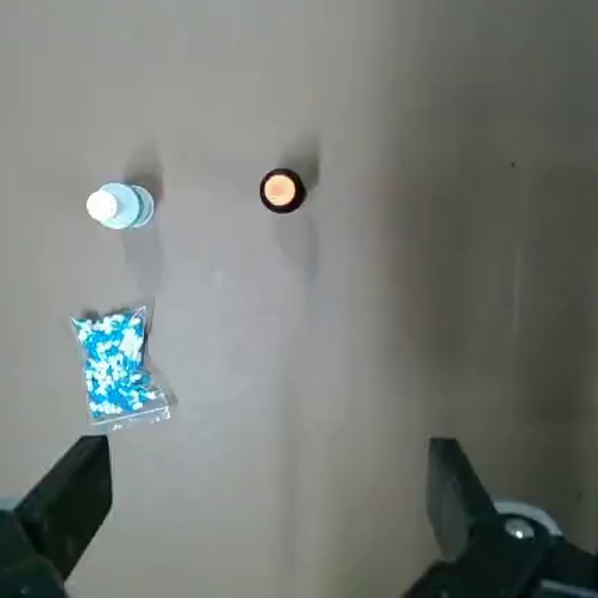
Find the true width of the small white bottle. Give it in inches. Digits only.

1.8

Looking at this photo, what's the depth of the small white bottle (inches)? Digits only.

20.6

